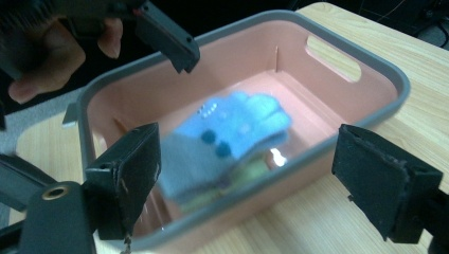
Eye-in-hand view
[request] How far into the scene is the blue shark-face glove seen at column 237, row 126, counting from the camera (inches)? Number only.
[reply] 7.9
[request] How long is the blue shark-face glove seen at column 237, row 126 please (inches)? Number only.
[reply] 4.9
